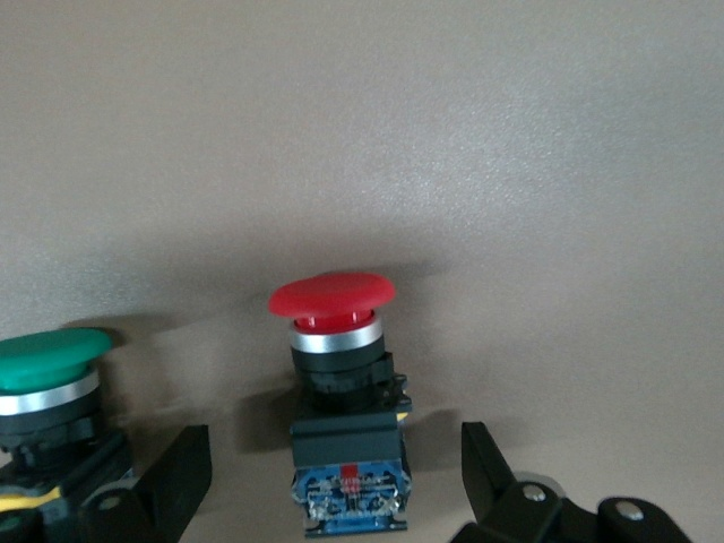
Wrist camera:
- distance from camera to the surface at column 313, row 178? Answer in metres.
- 0.152 metres or so.
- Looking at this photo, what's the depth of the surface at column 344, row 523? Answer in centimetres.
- Roughly 14.0 centimetres.
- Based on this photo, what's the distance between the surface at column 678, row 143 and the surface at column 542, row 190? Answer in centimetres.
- About 4.9 centimetres apart.
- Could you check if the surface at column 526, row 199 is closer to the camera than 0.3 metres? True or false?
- True
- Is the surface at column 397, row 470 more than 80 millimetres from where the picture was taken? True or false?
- True
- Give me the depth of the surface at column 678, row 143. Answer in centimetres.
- Depth: 15.0 centimetres.
